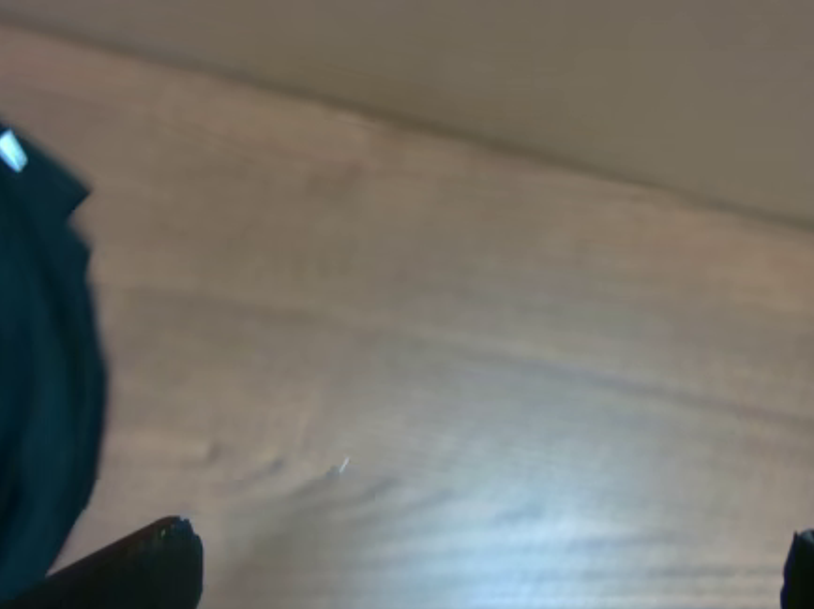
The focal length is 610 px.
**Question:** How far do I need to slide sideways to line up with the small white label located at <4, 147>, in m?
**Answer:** 0.302 m to the left

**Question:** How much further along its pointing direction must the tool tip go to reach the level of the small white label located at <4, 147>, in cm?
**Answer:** Approx. 31.1 cm

